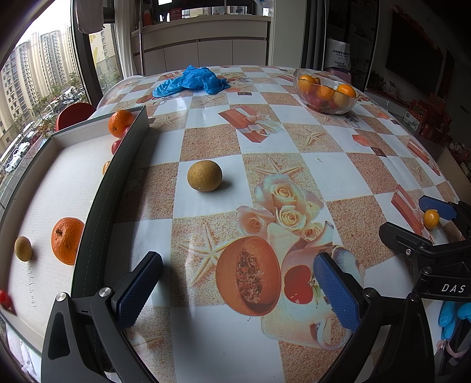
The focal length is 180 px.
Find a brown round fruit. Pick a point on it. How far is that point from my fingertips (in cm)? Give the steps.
Where the fingertips would meet: at (237, 248), depth ≈ 13.1 cm
Brown round fruit: at (205, 174), depth ≈ 13.3 cm
Ahead = object depth − fingertip depth = 13.3 − 13.1 = 0.2 cm
Right of the fingertips ≈ -2.4 cm
Down from the fingertips ≈ -5.4 cm
Total distance = √(ahead² + right² + down²) = √(0.2² + (-2.4)² + (-5.4)²) = 5.9 cm
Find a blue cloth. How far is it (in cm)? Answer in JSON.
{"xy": [193, 77], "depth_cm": 29.3}
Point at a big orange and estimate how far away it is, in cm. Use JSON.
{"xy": [123, 117], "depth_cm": 18.0}
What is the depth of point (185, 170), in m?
0.164
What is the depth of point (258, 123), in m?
0.217
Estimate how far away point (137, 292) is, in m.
0.072
